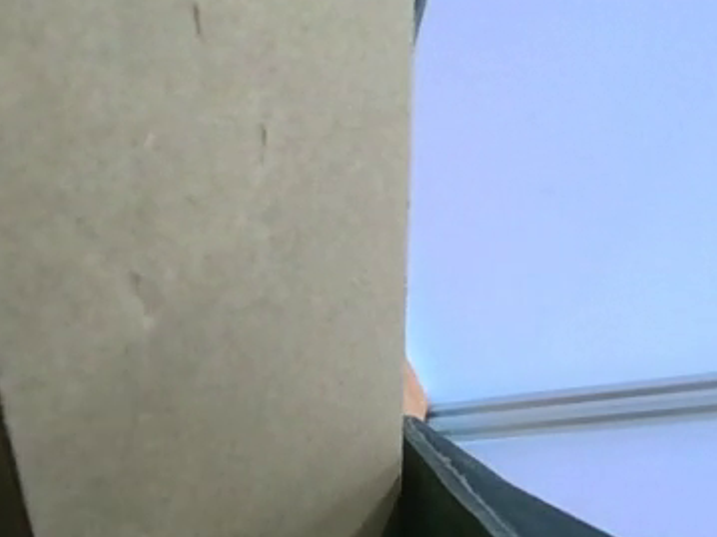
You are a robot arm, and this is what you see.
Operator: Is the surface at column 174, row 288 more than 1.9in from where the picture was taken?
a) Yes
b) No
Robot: a
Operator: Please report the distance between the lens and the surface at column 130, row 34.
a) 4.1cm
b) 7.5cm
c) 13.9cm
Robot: b
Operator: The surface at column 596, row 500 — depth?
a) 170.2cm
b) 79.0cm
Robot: b
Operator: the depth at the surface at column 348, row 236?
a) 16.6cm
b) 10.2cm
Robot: b
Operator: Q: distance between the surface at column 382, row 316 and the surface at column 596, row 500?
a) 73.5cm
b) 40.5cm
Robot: a
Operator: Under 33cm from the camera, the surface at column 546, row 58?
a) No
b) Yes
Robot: a
